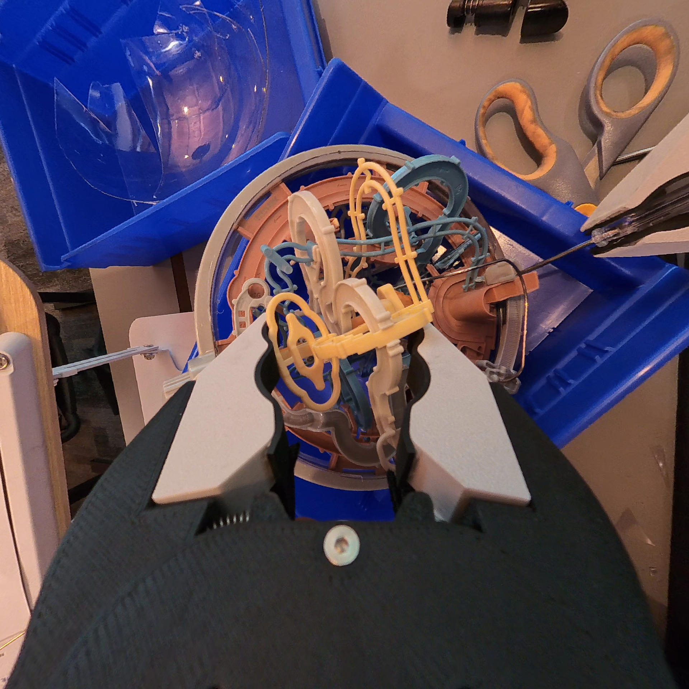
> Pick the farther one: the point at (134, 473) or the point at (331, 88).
The point at (331, 88).
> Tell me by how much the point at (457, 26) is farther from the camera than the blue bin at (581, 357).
About 4.7 centimeters.
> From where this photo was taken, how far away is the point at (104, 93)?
About 27.8 centimeters.
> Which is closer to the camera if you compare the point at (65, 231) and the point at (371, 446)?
The point at (371, 446).
